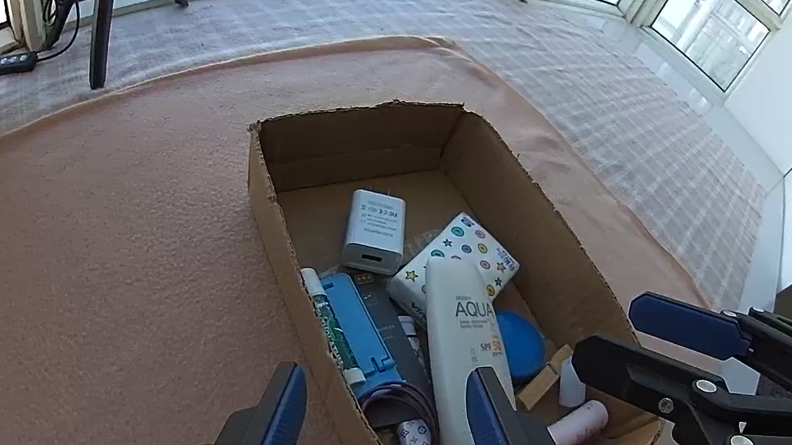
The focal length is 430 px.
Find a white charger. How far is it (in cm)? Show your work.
Pixel: (375, 230)
Edges: (369, 272), (383, 193)
Span in the image = √((383 − 369)² + (272 − 193)²) = 80 px
Actual span ≈ 5.2 cm
Depth = focal length × actual span / span in the image = 430 × 5.2 / 80 = 27.9 cm
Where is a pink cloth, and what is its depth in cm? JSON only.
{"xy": [69, 272], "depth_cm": 21.7}
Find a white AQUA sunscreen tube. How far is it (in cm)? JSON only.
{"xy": [458, 344], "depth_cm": 21.0}
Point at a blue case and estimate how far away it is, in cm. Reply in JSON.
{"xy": [360, 323], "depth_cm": 23.5}
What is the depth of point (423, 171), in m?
0.341
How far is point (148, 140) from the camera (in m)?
0.290
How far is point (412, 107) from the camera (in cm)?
28.8
